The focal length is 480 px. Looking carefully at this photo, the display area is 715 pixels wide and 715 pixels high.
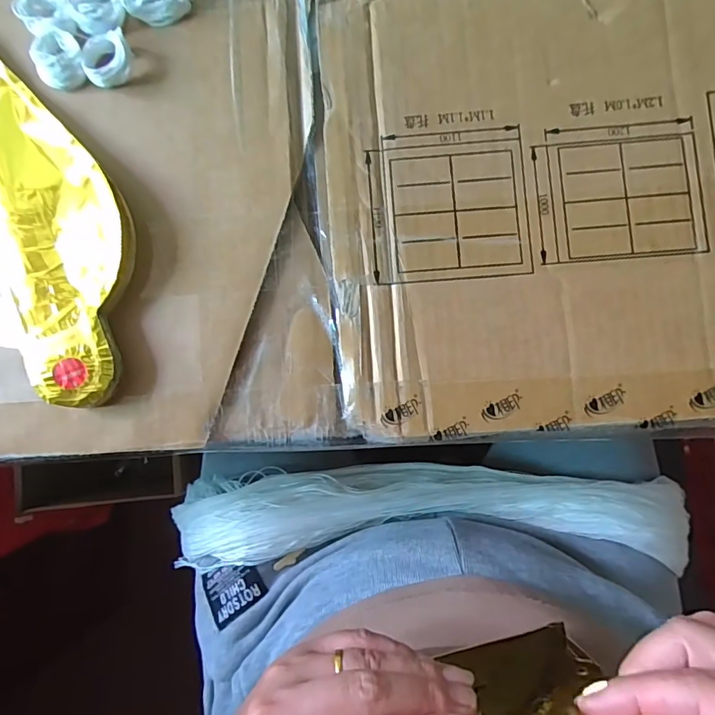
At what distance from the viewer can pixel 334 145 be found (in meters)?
0.261

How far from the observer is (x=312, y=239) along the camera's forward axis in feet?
0.853

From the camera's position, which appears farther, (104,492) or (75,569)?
(75,569)

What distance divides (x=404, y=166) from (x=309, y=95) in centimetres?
6.7

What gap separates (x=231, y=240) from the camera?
0.838 feet

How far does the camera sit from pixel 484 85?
26.0 cm

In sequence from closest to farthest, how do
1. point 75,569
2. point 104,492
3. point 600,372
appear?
point 600,372, point 104,492, point 75,569

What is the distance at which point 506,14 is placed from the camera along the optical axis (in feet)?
0.861

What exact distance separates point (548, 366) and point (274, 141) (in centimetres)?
18.9

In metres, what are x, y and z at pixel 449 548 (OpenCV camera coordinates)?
(0.065, 0.135, 0.339)

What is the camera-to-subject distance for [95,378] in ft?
0.784

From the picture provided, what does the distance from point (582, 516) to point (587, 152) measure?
0.289m

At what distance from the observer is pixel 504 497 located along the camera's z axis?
1.346 ft

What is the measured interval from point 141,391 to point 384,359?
0.129m

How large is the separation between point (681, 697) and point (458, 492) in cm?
23.0

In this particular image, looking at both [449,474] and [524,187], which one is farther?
[449,474]

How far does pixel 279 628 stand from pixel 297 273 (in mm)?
255

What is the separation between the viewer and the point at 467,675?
0.731 feet

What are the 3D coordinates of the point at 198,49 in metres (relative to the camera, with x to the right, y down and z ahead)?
(-0.090, -0.174, 0.271)

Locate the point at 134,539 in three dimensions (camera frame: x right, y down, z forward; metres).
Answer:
(-0.531, 0.433, 1.141)

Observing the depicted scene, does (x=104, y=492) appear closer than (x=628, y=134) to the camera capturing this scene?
No

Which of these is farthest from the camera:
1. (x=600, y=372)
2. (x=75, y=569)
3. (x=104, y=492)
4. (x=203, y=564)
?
(x=75, y=569)

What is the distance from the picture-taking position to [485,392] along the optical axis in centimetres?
24.6
